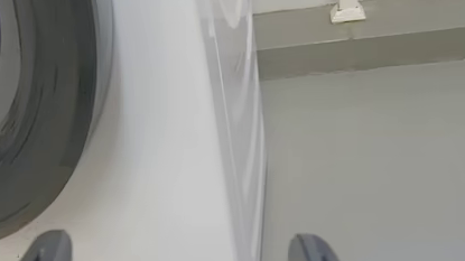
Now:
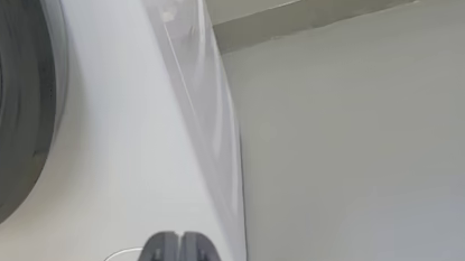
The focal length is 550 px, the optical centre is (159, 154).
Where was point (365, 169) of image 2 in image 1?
[393, 230]
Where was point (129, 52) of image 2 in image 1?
[176, 77]
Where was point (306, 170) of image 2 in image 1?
[330, 220]
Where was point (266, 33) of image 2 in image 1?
[304, 67]
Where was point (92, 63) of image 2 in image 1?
[134, 82]
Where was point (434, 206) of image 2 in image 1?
out of view
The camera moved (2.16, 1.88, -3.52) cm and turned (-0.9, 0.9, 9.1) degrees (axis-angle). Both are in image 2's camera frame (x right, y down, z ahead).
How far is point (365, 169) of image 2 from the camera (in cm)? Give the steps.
Match in image 1: (393, 230)
Lens distortion: small
Without the rotation = (393, 230) rotated by (0.9, -0.9, -9.1) degrees = (391, 184)
Parallax in x = 391 − 365 = 26 px
Pixels from centre = 391 − 159 = 232 px
Depth = (focal length × move right − pixels from centre × move ahead) / parallax = (550 × 2.16 − 232 × (-3.52)) / 26 = (1188 − (-816.64)) / 26 = 2004.64 / 26 = 77.1 cm
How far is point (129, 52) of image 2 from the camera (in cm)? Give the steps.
Match in image 1: (176, 77)
Lens distortion: small
Without the rotation = (176, 77) rotated by (0.9, -0.9, -9.1) degrees = (154, 67)
Parallax in x = 154 − 129 = 25 px
Pixels from centre = 154 − 159 = -5 px
Depth = (focal length × move right − pixels from centre × move ahead) / parallax = (550 × 2.16 − (-5) × (-3.52)) / 25 = (1188 − 17.6) / 25 = 1170.4 / 25 = 46.8 cm
